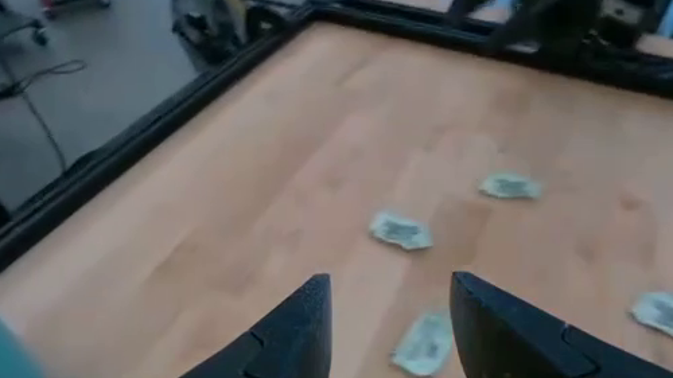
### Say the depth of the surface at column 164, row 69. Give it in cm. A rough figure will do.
222 centimeters

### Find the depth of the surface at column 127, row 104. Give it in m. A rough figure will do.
2.01 meters

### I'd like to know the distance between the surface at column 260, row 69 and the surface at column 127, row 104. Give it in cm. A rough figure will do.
168 centimeters

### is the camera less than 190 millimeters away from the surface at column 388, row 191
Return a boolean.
false

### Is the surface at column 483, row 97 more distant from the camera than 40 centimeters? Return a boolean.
true

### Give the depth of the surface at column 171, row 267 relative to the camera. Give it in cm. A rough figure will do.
36 centimeters

